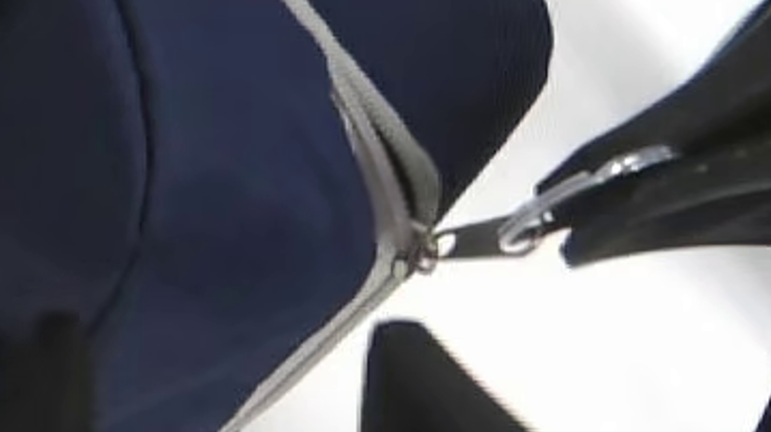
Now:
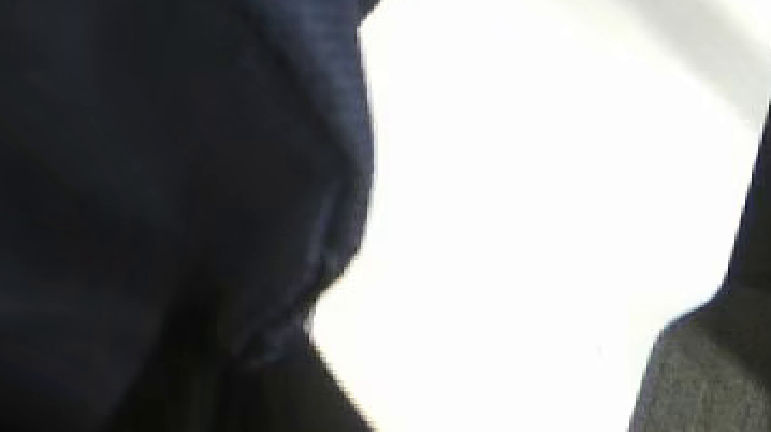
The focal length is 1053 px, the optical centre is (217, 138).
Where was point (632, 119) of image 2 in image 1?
[676, 294]
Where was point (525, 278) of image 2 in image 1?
[552, 411]
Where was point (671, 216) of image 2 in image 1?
[701, 384]
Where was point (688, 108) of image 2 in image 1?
[733, 294]
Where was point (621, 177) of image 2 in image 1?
[658, 342]
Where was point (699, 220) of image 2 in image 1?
[728, 393]
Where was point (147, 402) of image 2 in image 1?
on the gripper
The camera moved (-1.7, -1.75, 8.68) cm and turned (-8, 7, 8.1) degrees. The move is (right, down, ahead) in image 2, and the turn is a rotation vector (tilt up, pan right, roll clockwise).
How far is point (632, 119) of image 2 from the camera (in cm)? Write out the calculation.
Match in image 1: (676, 294)
Lens distortion: small
With the camera's turn undone = (676, 294) rotated by (8, -7, -8.1) degrees = (534, 89)
Disparity in x = 534 - 632 = -98 px
Pixels from centre = 534 - 217 = 317 px
Depth = (focal length * move right - pixels from centre * move ahead) / disparity = (1053 * (-1.7) - 317 * 8.68) / (-98) = (-1790.1 - 2751.56) / (-98) = -4541.66 / (-98) = 46.3 cm
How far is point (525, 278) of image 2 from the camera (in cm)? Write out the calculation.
Match in image 1: (552, 411)
Lens distortion: small
With the camera's turn undone = (552, 411) rotated by (8, -7, -8.1) degrees = (432, 215)
Disparity in x = 432 - 525 = -93 px
Pixels from centre = 432 - 217 = 215 px
Depth = (focal length * move right - pixels from centre * move ahead) / disparity = (1053 * (-1.7) - 215 * 8.68) / (-93) = (-1790.1 - 1866.2) / (-93) = -3656.3 / (-93) = 39.3 cm
